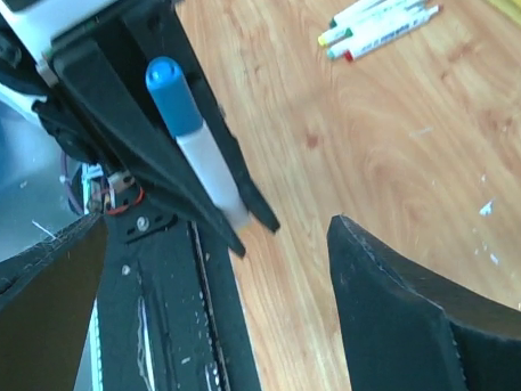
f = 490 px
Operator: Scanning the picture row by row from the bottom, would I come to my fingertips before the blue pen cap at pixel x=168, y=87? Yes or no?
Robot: Yes.
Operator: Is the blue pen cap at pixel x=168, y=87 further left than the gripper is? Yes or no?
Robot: Yes.
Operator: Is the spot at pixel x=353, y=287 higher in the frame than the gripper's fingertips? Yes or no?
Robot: No.
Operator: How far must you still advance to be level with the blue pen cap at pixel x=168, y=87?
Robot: 4.2 centimeters.
